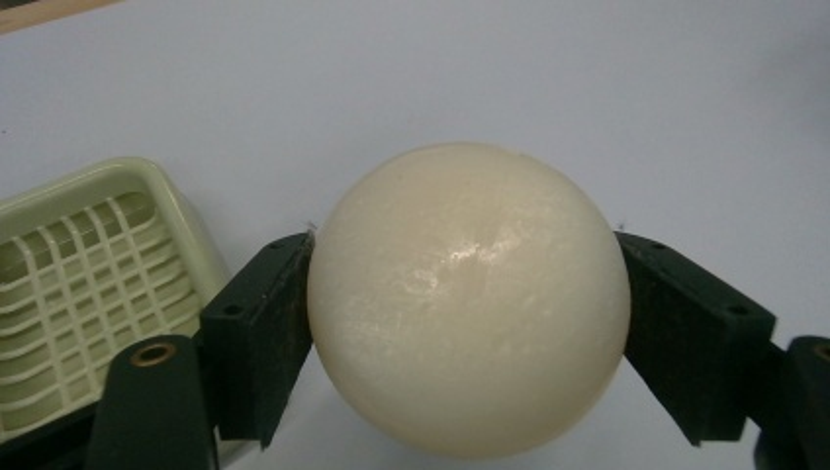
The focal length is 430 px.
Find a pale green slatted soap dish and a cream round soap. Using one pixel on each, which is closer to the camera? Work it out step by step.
Pale green slatted soap dish: at (114, 273), depth ~ 16.8 cm
Cream round soap: at (468, 279), depth ~ 7.3 cm
Compare the depths: 7.3 < 16.8
Answer: cream round soap
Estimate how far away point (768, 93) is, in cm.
25.8
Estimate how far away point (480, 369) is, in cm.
6.9
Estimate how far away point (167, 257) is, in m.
0.17
